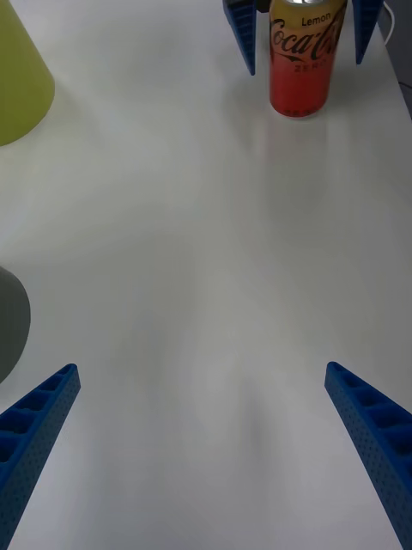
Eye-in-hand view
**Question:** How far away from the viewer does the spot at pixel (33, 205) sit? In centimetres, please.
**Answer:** ~40.9 cm

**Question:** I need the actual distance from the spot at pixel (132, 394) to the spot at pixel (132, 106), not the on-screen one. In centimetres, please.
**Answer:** ~34.8 cm

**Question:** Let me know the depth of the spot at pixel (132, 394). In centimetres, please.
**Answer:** ~31.9 cm

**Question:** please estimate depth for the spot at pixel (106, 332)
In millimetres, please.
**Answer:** ~341 mm

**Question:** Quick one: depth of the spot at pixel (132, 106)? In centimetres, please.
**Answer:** ~43.0 cm

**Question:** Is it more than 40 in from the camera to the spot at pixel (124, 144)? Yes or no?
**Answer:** no

